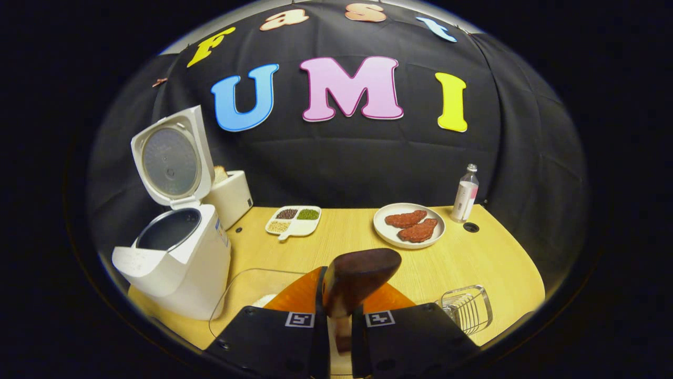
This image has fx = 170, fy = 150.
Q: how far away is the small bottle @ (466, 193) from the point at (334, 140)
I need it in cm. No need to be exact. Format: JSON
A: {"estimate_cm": 48}
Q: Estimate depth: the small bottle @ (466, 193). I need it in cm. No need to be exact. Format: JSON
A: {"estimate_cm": 38}
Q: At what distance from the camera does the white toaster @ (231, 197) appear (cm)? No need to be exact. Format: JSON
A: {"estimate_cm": 49}
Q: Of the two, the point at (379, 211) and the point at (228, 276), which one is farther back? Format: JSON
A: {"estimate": "point at (379, 211)"}
